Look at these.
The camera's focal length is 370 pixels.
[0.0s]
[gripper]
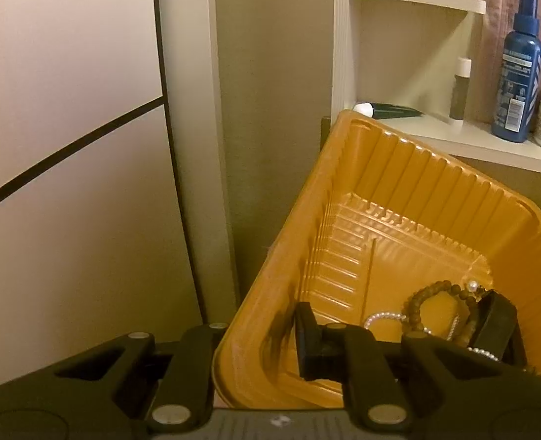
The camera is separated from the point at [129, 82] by 36.2 cm.
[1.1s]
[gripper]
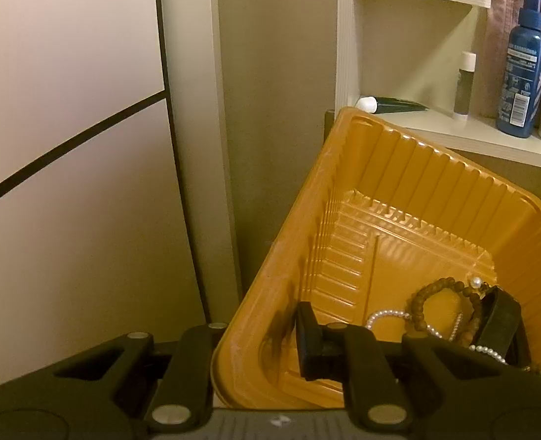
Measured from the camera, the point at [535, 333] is 20.1 cm away.
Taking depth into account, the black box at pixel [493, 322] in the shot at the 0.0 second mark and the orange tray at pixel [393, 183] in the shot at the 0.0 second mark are 15.5 cm apart.
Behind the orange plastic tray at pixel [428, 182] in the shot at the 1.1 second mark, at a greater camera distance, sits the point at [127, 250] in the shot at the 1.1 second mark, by 11.3 cm.
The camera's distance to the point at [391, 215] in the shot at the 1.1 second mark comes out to 30.6 cm.
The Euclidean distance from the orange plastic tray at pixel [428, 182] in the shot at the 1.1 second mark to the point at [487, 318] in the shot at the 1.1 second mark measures 14.0 cm.
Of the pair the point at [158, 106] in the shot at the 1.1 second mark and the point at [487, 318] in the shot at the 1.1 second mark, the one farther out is the point at [158, 106] in the shot at the 1.1 second mark.
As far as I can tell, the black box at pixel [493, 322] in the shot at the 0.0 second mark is 19.5 cm from the camera.
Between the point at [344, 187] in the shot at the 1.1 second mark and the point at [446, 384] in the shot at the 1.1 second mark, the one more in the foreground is the point at [446, 384] in the shot at the 1.1 second mark.
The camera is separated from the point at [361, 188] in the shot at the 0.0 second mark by 32.0 cm.
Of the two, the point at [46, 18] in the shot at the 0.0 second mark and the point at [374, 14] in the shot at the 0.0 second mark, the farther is the point at [374, 14] in the shot at the 0.0 second mark.
